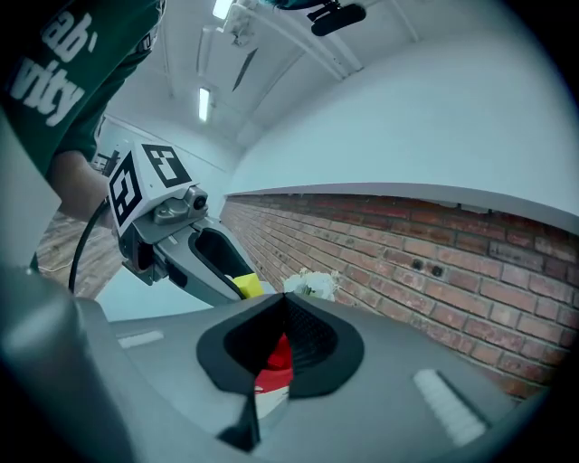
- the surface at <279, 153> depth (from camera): 145 centimetres
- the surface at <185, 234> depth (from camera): 13 centimetres
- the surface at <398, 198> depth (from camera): 49 centimetres
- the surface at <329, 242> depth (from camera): 70 centimetres
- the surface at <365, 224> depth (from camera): 58 centimetres
